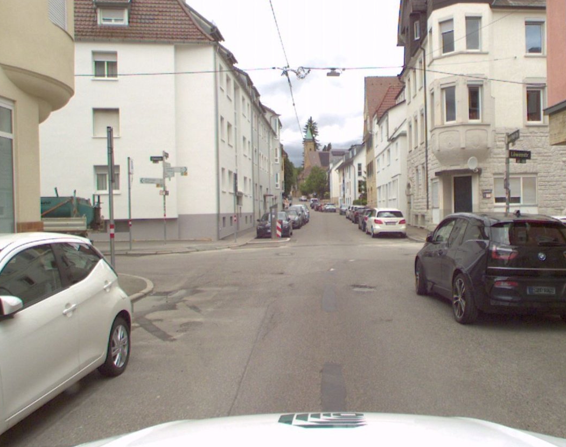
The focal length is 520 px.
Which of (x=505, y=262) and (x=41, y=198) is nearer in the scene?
(x=505, y=262)

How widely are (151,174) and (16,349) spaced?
2342cm

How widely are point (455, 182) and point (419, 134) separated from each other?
7.11 meters

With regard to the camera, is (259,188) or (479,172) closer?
(479,172)

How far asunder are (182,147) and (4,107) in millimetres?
17245

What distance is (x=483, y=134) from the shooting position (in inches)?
938

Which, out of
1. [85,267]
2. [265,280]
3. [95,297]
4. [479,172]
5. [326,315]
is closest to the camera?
[95,297]

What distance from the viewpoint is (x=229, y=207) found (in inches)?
1189

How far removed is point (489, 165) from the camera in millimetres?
24356

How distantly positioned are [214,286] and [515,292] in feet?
22.2

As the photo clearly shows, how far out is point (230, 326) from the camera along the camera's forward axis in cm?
735

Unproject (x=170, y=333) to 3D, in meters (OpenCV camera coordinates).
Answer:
(-1.50, 1.46, 7.20)

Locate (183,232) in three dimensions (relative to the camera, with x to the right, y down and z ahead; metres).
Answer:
(-4.98, 0.47, 26.90)

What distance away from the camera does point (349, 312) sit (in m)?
7.96

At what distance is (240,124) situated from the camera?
3504 cm

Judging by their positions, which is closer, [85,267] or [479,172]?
[85,267]

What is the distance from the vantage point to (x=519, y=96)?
79.6 ft

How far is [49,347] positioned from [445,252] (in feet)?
19.8

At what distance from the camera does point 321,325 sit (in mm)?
7115

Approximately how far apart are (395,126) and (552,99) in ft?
108

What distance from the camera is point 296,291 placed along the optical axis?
33.9 ft

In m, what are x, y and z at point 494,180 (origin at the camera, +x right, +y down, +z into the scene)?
(10.17, -2.03, 24.45)

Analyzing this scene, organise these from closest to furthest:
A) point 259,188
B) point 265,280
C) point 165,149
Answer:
point 265,280 < point 165,149 < point 259,188
